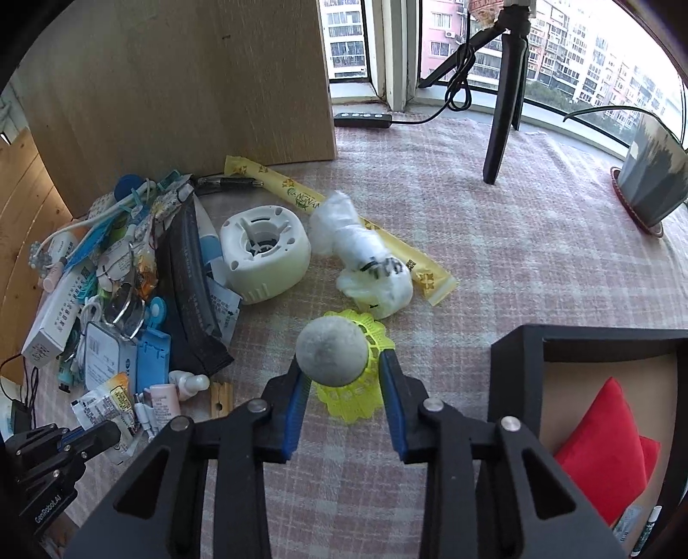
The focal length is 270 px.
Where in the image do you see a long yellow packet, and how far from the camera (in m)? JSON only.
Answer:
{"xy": [413, 258], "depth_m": 0.173}

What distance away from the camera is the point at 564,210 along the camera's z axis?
0.635 ft

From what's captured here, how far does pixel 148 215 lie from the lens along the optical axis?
0.207 m

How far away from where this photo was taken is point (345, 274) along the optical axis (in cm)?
16.6

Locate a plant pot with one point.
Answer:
(654, 181)

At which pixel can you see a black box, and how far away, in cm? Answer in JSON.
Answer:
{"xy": [516, 344], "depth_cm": 11.7}

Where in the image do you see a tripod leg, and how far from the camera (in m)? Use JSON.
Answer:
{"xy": [501, 108], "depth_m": 0.164}

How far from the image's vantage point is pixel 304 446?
0.142 metres

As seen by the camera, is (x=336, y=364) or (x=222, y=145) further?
(x=222, y=145)

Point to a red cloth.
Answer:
[602,443]

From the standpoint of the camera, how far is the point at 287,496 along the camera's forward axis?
0.128 metres

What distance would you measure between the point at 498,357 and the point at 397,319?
2.76 inches

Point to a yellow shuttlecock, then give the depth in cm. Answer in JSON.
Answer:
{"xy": [344, 366], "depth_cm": 8.5}

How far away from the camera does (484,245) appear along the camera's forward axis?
0.609ft

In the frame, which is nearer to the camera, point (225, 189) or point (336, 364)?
point (336, 364)

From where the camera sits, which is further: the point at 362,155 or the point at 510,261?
the point at 362,155

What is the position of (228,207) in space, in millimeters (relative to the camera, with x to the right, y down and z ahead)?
(-111, -79, 231)

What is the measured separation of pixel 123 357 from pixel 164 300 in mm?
58

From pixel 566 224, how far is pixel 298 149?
0.276 metres

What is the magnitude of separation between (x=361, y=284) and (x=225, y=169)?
0.679 feet

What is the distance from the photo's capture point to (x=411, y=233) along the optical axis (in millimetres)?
196

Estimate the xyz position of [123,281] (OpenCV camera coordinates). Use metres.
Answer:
(-0.180, -0.006, 0.163)

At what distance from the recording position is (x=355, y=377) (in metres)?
0.089
